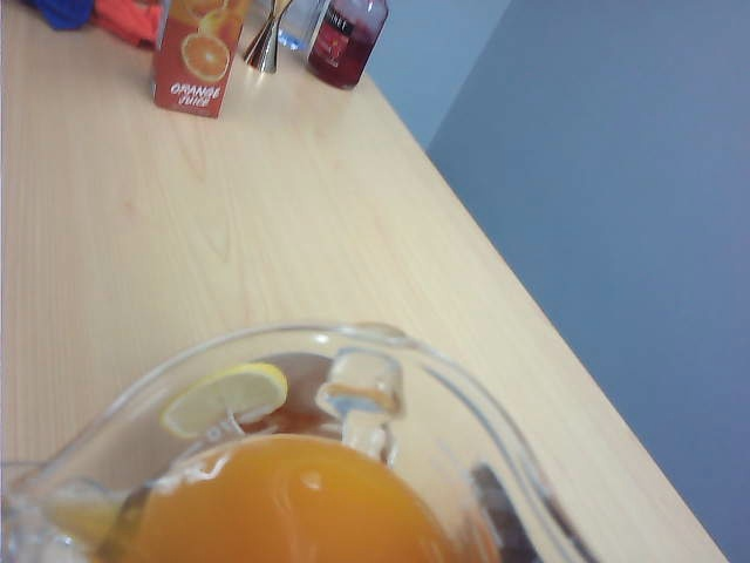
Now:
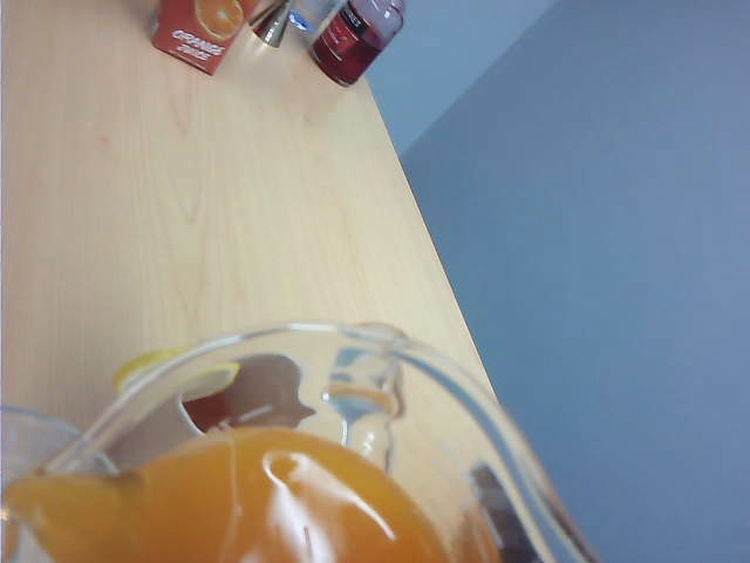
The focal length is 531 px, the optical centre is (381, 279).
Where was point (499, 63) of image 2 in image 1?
[506, 20]
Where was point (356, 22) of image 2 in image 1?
[343, 25]
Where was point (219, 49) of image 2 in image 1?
[216, 91]
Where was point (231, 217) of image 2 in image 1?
[263, 245]
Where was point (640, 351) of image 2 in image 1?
[731, 271]
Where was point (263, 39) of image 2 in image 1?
[259, 69]
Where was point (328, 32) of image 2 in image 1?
[319, 42]
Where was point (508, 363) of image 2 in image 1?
[592, 318]
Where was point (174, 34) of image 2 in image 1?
[172, 90]
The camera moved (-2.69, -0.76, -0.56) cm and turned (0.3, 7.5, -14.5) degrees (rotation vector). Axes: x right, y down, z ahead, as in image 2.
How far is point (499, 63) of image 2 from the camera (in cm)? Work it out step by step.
In image 1: (506, 20)
Lens distortion: small
Without the rotation = (506, 20) rotated by (-0.3, -7.5, 14.5) degrees = (493, 61)
Disparity in x = 493 − 499 = -6 px, too small to triangulate
Depth by eye ≈ 210.3 cm
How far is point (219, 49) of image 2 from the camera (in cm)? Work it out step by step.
In image 1: (216, 91)
Lens distortion: small
Without the rotation = (216, 91) rotated by (-0.3, -7.5, 14.5) degrees = (193, 40)
Disparity in x = 193 − 219 = -26 px
Pixels from centre = 193 − 381 = -188 px
Depth = (focal length × move right − pixels from centre × move ahead) / disparity = (531 × (-2.69) − (-188) × (-0.56)) / (-26) = (-1428.39 − 105.28) / (-26) = -1533.67 / (-26) = 59.0 cm
